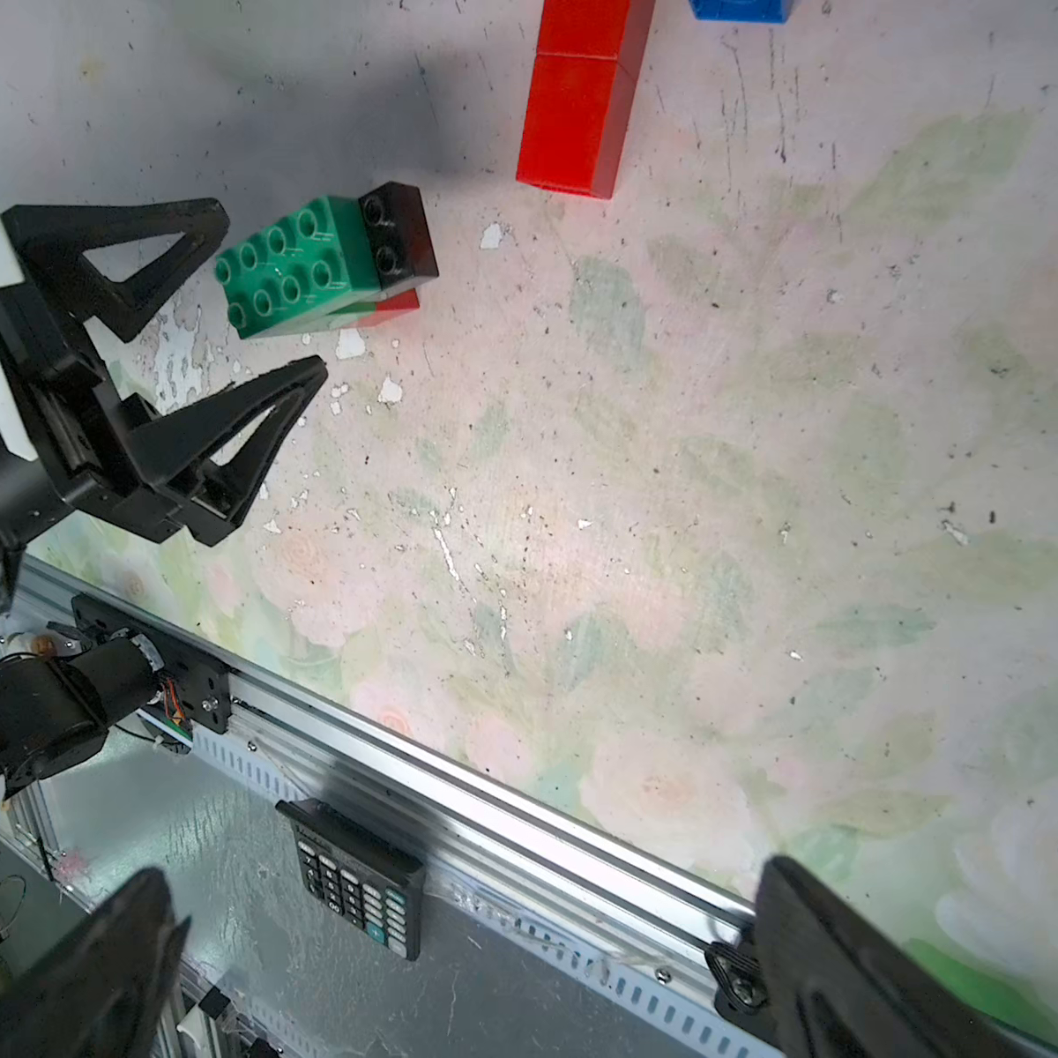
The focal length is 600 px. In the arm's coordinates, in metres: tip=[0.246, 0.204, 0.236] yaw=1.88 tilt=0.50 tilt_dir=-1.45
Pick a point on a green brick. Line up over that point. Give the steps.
Green brick: pixel (303, 270)
Where the gripper would land: (684, 499)
Offset right in the picture: about -0.135 m
Offset up in the picture: about 0.090 m
Picture right, in the arm's axes = (cos(yaw), sin(yaw)) = (cos(1.88), sin(1.88)) = (-0.304, 0.953)
Picture up, in the arm's axes = (-sin(yaw), cos(yaw)) = (-0.953, -0.304)
Move = offset right * picture right + offset up * picture up = -0.135 * (-0.304, 0.953) + 0.090 * (-0.953, -0.304) = (-0.045, -0.156) m
New position = tip + move = (0.246, 0.204) + (-0.045, -0.156) = (0.201, 0.048) m
Distance to move = sqrt((-0.045)^2 + (-0.156)^2) = 0.162 m
Already lined up (within 0.02 m)? 0.162 >= 0.02, so no
